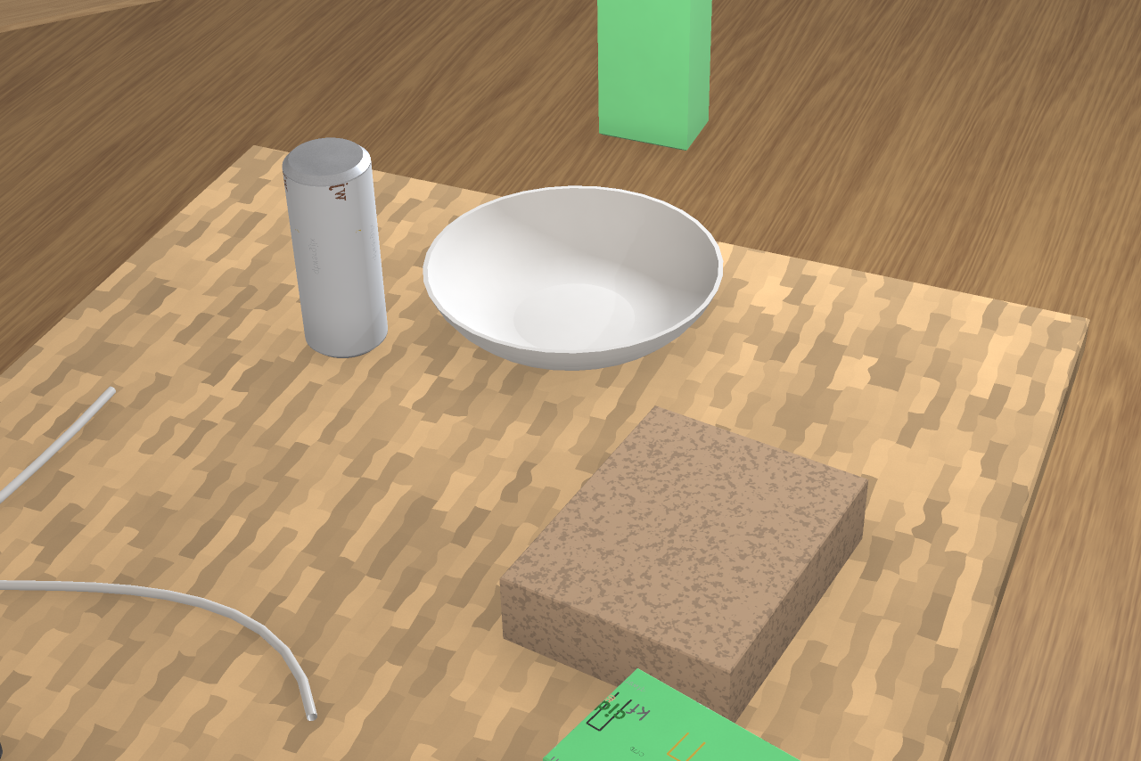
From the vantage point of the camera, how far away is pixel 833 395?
1103mm

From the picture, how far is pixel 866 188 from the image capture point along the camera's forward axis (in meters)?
2.49

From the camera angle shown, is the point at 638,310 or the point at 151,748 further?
the point at 638,310

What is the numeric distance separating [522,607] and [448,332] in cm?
28.9

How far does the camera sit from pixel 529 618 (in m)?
0.92

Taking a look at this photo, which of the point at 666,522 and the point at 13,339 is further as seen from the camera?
the point at 13,339

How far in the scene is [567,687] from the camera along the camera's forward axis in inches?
36.05

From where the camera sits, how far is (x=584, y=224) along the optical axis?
3.990ft

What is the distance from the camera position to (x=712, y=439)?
1.00 metres

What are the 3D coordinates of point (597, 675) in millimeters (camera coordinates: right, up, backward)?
(14, -150, -918)

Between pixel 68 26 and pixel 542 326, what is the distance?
2029 millimetres

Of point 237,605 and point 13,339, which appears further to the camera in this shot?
point 13,339

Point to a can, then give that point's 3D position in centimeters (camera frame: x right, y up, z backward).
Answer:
(336, 246), at (-14.1, 8.1, -108.7)

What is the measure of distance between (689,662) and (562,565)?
0.293ft

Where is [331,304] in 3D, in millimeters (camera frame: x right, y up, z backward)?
(-148, 47, -1113)

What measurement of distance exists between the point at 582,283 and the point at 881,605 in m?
0.34

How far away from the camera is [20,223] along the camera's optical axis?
2.46 m

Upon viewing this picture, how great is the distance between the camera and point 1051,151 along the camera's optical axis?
8.405 ft
